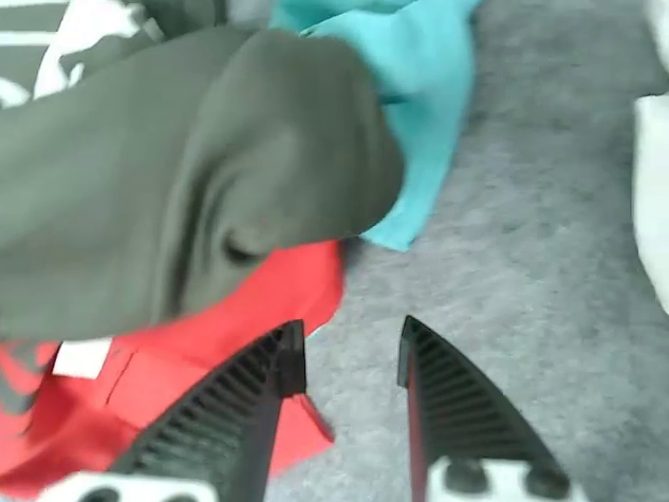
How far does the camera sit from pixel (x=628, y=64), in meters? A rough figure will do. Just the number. 0.21
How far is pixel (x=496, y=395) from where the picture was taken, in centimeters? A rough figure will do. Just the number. 10
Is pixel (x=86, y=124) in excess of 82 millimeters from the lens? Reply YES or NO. YES
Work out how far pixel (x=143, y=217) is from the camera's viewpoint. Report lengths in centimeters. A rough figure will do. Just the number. 14
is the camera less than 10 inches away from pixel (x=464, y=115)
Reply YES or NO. YES
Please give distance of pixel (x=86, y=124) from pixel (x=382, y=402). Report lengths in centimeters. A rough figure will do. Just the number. 19
